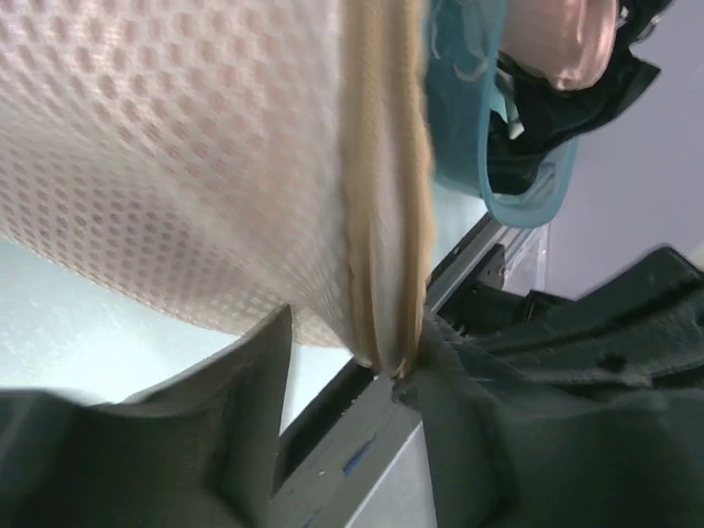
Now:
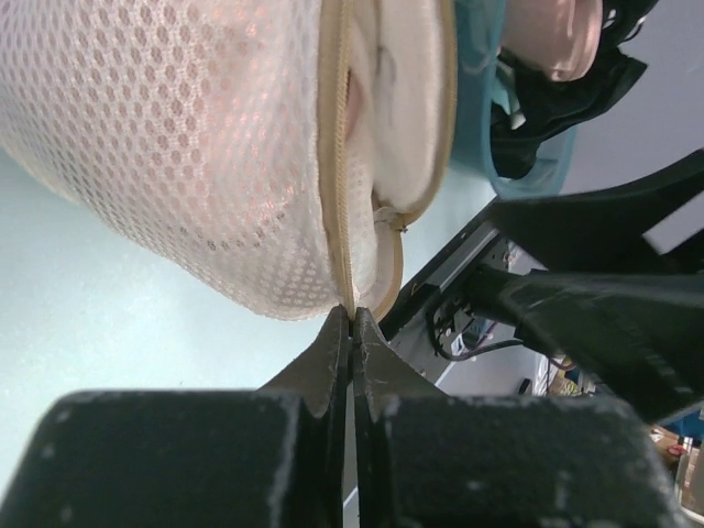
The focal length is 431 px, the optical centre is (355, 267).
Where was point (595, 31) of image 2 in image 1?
[609, 35]
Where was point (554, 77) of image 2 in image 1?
[560, 86]
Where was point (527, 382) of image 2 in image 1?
hidden
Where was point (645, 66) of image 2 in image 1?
[657, 70]
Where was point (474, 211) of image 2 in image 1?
[467, 227]
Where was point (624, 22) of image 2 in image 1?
[636, 21]
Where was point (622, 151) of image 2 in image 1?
[623, 155]
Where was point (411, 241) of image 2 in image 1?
hidden
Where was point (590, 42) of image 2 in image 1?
[602, 47]
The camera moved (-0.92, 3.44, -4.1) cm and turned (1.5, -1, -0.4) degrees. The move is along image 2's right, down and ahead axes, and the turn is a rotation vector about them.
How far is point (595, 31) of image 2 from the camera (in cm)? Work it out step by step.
Same point in image 1: (609, 35)
Lens distortion: small
With the camera's turn undone = (609, 35) rotated by (-1.5, 1, 0.4) degrees = (617, 49)
Disparity in x = 617 − 595 = 22 px
Pixels from centre = 617 − 355 = 262 px
Depth = (focal length × move right − pixels from centre × move ahead) / disparity = (431 × (-0.92) − 262 × (-4.1)) / 22 = (-396.52 − (-1074.2)) / 22 = 677.68 / 22 = 30.8 cm
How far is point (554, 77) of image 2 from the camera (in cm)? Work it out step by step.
Same point in image 1: (560, 86)
Lens distortion: small
With the camera's turn undone = (560, 86) rotated by (-1.5, 1, 0.4) degrees = (568, 99)
Disparity in y = 99 − 77 = 22 px
Pixels from centre = 99 − 267 = -168 px
Depth = (focal length × move down − pixels from centre × move ahead) / disparity = (431 × 3.44 − (-168) × (-4.1)) / 22 = (1482.64 − 688.8) / 22 = 793.84 / 22 = 36.1 cm
